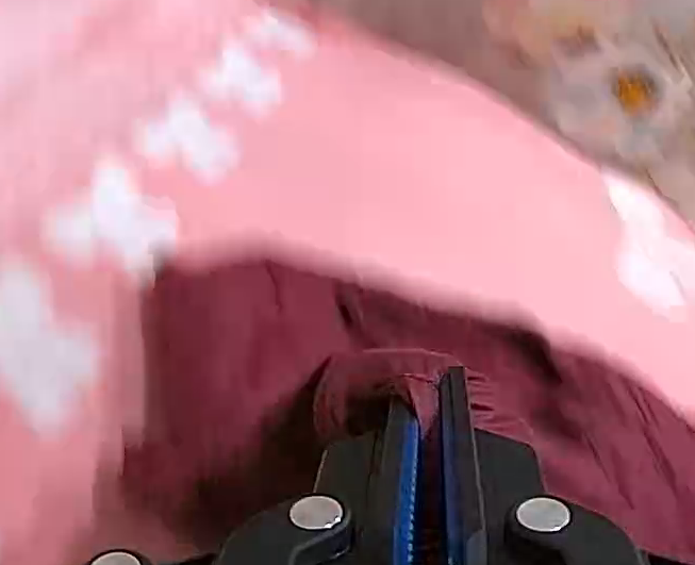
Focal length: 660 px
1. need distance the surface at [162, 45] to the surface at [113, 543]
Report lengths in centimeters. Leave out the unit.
54.0
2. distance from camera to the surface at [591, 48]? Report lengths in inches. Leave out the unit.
31.7
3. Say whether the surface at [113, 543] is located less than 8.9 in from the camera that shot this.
No
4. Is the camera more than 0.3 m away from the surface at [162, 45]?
Yes
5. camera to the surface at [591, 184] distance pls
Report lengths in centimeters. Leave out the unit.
92.6
